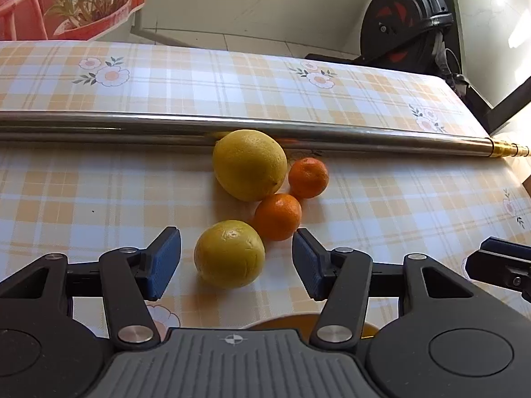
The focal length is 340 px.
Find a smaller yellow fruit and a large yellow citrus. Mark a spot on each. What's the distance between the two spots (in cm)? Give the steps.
Smaller yellow fruit: at (230, 254), depth ≈ 20.5 cm
Large yellow citrus: at (249, 165), depth ≈ 25.2 cm
Gap across the image ≈ 5.6 cm
Depth gap = 25.2 - 20.5 = 4.7 cm
Distance = √(gap across the image² + depth gap²) = √(5.6² + 4.7²) = 7.3 cm
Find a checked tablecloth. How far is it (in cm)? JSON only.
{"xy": [38, 193], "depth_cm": 24.0}
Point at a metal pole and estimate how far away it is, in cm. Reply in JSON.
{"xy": [106, 123], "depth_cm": 27.4}
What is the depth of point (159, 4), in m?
1.231
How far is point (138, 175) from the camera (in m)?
0.276
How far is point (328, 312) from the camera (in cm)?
6.7
